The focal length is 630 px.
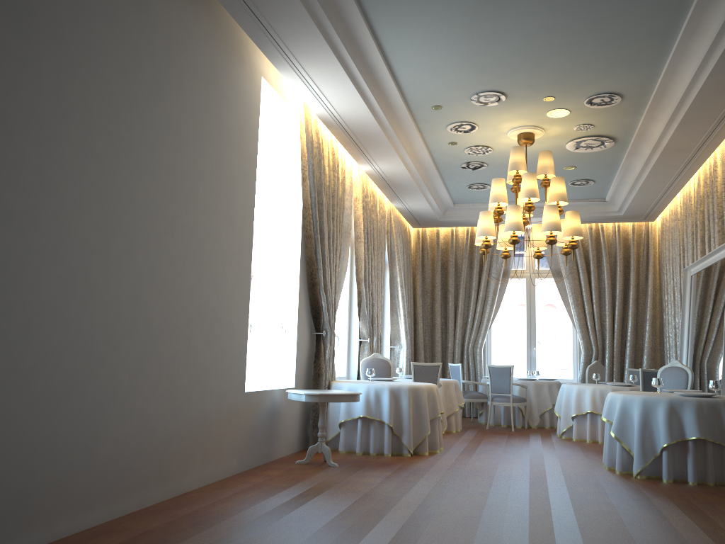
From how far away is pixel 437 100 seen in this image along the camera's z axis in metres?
7.76

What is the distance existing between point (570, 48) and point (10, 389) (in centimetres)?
581

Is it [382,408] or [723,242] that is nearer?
[382,408]

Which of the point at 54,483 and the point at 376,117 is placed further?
the point at 376,117

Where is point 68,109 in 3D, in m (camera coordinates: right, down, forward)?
(-1.80, -1.00, 3.85)

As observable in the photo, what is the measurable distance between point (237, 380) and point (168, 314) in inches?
54.6

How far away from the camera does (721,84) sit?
6.54m

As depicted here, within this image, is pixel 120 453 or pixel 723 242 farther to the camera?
pixel 723 242

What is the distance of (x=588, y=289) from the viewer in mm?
12811

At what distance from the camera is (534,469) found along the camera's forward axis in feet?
22.1

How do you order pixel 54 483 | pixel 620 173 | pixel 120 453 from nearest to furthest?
pixel 54 483 → pixel 120 453 → pixel 620 173

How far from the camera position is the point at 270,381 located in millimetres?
7586

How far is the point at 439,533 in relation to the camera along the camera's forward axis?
4.12 meters

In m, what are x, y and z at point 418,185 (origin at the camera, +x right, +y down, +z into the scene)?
(0.95, -1.46, 10.69)

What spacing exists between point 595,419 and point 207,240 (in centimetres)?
670

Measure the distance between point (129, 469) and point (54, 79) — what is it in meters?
2.63

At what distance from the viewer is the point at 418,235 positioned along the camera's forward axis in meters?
14.0

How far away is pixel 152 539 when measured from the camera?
12.5 ft

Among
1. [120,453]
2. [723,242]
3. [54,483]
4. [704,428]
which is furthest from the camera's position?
[723,242]

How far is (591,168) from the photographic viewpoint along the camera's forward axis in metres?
10.2

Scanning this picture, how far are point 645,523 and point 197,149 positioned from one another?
179 inches

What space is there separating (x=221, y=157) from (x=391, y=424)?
12.1ft

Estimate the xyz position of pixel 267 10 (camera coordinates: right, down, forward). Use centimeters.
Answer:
(-82, -225, 539)
